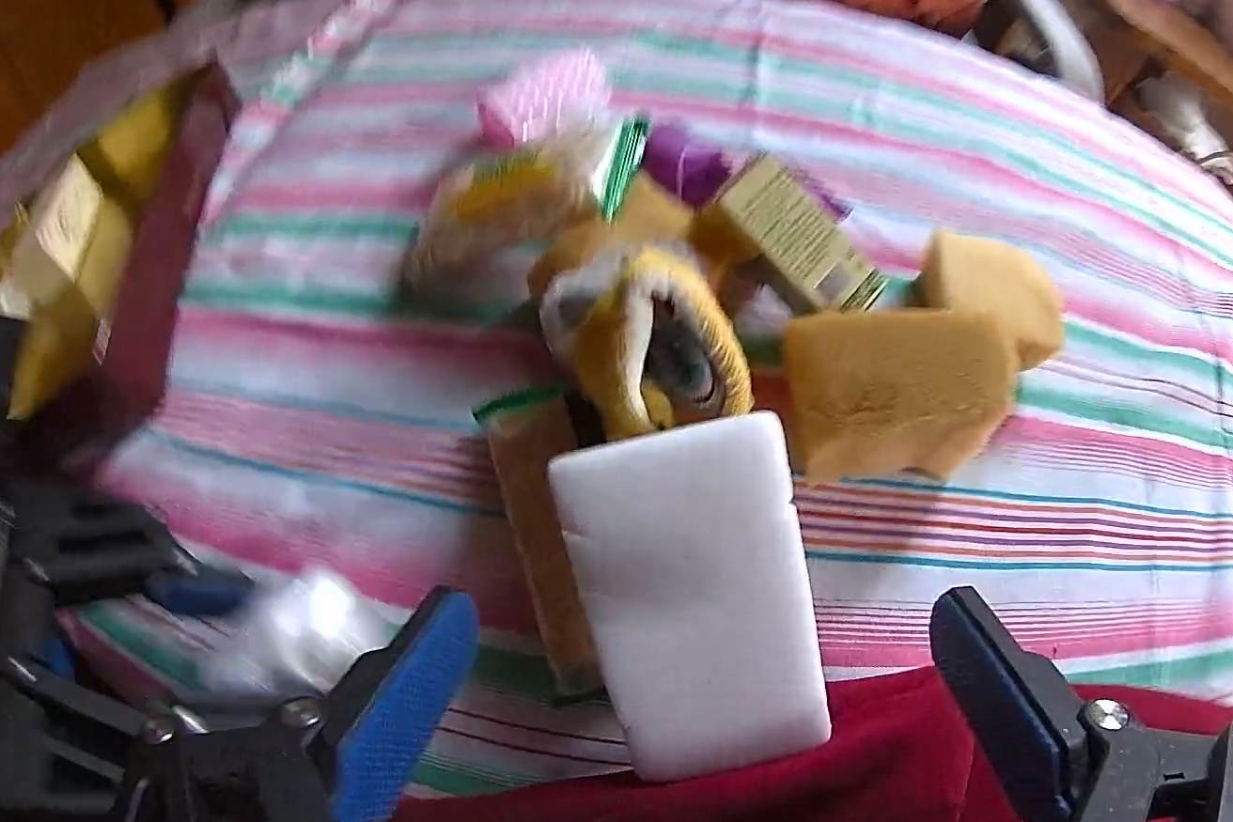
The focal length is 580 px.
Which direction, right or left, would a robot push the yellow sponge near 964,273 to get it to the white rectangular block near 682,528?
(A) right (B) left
B
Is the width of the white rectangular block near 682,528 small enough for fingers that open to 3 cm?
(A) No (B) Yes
A
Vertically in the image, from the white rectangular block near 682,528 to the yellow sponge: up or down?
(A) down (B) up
B
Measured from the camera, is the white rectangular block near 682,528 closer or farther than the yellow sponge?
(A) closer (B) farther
A
